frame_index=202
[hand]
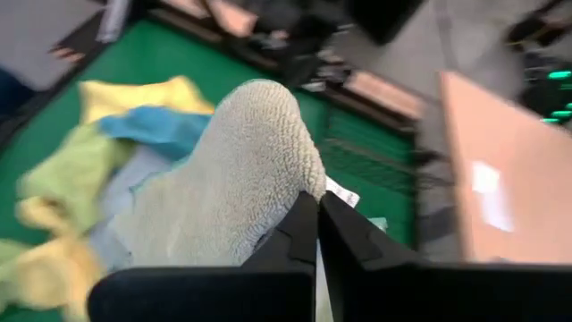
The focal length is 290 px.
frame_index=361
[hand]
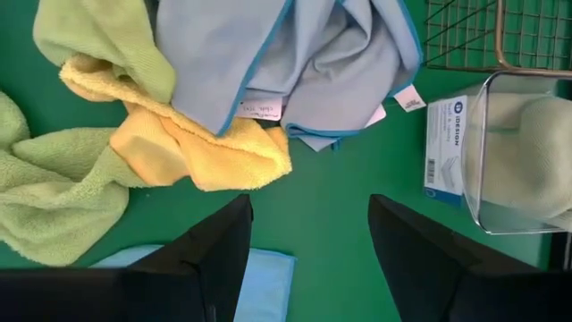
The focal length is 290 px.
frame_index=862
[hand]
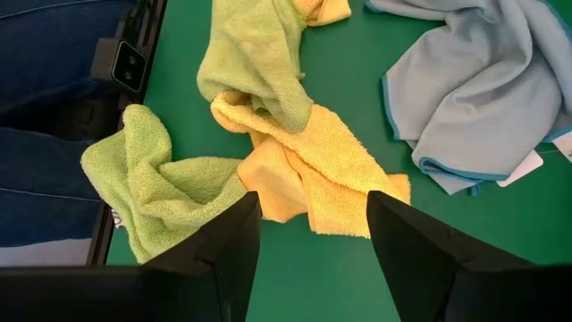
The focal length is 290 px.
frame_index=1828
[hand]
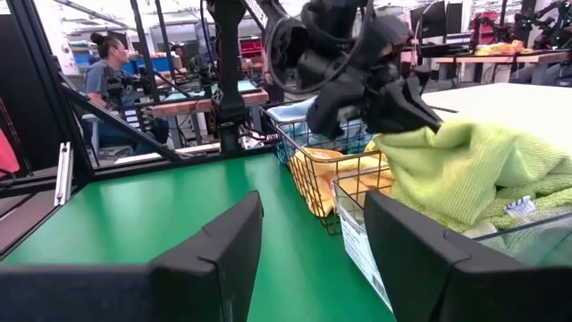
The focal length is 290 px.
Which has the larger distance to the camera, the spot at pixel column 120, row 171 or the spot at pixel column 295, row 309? The spot at pixel column 120, row 171.
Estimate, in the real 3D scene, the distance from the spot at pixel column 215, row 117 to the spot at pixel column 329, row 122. 19.5 in.
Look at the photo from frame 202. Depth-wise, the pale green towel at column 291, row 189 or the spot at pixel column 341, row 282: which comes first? The spot at pixel column 341, row 282.
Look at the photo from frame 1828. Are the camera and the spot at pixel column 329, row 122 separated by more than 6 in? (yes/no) Yes.
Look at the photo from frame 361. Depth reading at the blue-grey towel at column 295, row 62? 11.1 in.
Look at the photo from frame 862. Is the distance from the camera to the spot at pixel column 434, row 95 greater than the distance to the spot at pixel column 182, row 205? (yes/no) Yes.
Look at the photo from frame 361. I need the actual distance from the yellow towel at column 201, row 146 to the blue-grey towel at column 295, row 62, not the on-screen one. 4.9 in.
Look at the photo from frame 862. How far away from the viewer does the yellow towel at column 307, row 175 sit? 10.7 in.
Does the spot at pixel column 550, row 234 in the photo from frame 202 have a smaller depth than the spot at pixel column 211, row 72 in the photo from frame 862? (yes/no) No.
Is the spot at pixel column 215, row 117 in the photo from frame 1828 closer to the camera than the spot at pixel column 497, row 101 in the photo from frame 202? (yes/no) Yes.
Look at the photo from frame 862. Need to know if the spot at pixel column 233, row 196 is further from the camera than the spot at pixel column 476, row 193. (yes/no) No.
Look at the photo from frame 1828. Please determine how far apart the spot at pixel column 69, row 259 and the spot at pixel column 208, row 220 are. 8.1 in.
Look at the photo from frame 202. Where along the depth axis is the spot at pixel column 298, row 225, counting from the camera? 3.0 in.
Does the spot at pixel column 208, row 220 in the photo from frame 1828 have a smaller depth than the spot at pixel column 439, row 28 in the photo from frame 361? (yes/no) No.
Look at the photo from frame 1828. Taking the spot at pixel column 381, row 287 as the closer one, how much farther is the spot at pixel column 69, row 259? 5.3 in.
